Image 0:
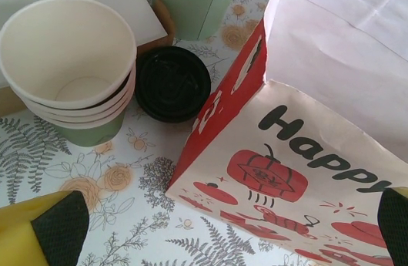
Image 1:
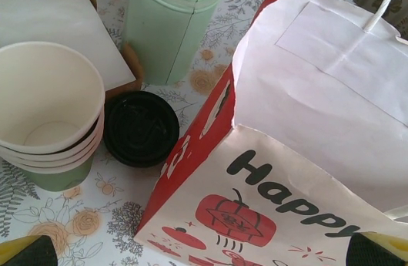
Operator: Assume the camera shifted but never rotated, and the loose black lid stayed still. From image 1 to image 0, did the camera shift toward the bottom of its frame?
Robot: Yes
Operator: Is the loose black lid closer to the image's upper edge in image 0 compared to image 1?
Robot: Yes
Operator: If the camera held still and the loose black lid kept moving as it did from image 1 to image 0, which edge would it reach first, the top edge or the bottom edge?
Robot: The top edge
